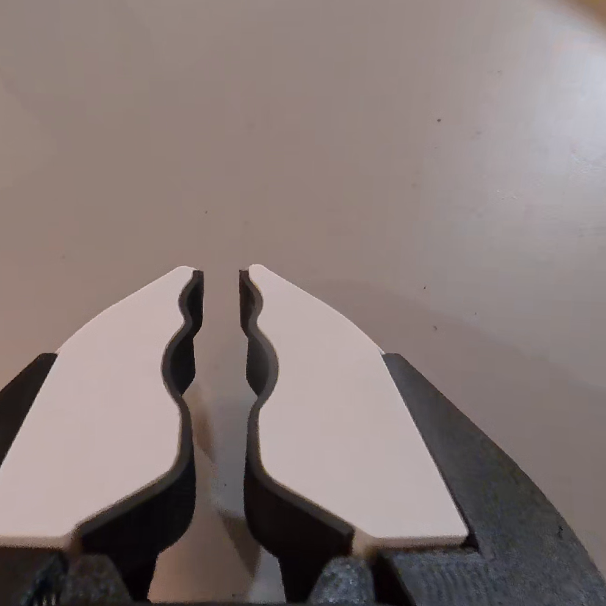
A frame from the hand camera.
(1) In this picture, how far from the camera is pixel (77, 384) in cm? Use a full sentence.
Solution: The range from the camera to pixel (77, 384) is 8.3 centimetres.
(2) Distance from pixel (295, 393) to pixel (437, 541) in cm? Use a full sentence.
Solution: distance from pixel (437, 541) to pixel (295, 393) is roughly 3.1 centimetres
(3) Need the farther of pixel (514, 400) and pixel (295, 393) from the camera. Use a full sentence.
Solution: As for pixel (514, 400) and pixel (295, 393), the farther away is pixel (514, 400).
(4) Find the difference in distance from the camera, pixel (395, 403) versus pixel (437, 541). Give it in cm. Use a full sentence.
Solution: How much farther pixel (395, 403) is than pixel (437, 541) from the camera: 2.0 centimetres.
(5) Tell me whether pixel (489, 346) is closer to the camera than pixel (143, 133). (Y/N)
Solution: Y
